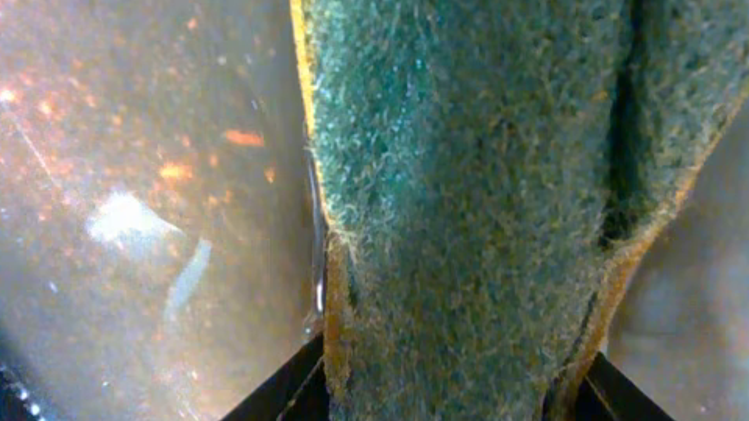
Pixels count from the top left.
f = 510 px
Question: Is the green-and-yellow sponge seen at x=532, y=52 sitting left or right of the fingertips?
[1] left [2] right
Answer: 2

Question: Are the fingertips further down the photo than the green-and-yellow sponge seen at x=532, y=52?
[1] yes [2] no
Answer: 1

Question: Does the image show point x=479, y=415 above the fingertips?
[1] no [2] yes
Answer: 1

